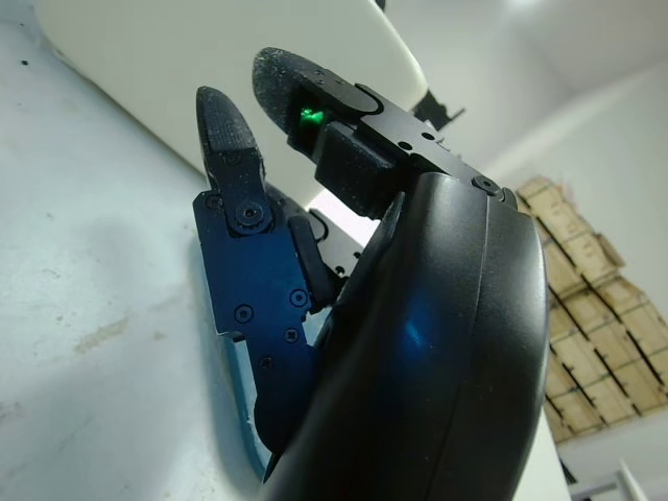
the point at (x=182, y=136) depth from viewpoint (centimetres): 23.9
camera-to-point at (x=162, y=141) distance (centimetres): 24.4
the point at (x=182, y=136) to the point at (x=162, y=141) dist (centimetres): 1.8
